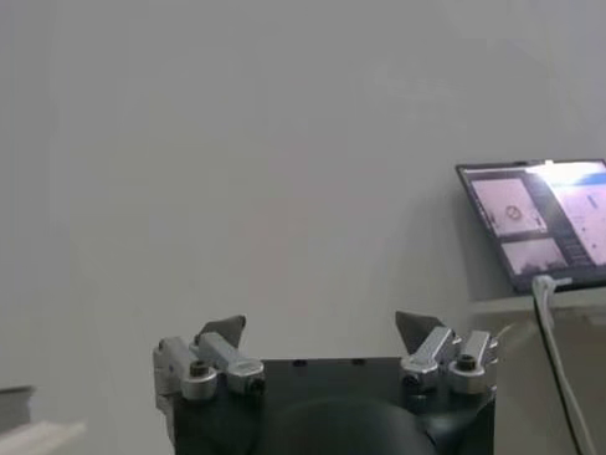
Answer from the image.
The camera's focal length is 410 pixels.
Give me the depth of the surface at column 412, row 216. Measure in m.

The camera sees the surface at column 412, row 216 at a depth of 0.737 m.

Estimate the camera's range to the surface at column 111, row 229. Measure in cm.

The surface at column 111, row 229 has a depth from the camera of 59.9 cm.

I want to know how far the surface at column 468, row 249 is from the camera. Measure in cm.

The surface at column 468, row 249 is at a depth of 74.8 cm.

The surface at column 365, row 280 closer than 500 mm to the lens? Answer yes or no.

no

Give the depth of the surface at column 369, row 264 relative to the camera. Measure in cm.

The estimated depth of the surface at column 369, row 264 from the camera is 69.6 cm.

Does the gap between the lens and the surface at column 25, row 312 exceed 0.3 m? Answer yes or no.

yes

